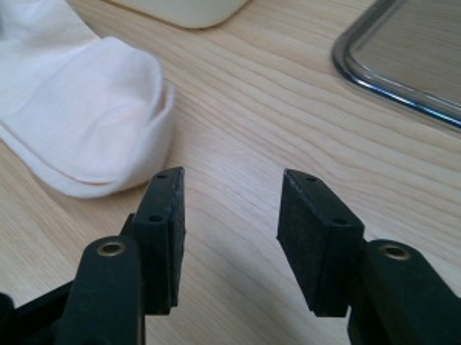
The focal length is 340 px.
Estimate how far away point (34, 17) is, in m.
0.199
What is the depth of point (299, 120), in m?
0.166
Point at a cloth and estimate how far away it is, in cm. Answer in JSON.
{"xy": [68, 93], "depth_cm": 18.3}
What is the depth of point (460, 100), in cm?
16.1
